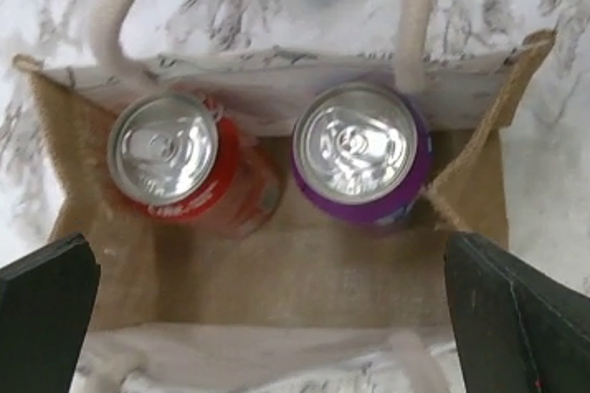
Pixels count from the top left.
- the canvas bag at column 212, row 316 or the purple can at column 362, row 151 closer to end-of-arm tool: purple can
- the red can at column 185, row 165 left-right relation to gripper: left
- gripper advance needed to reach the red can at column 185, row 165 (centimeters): 11.0
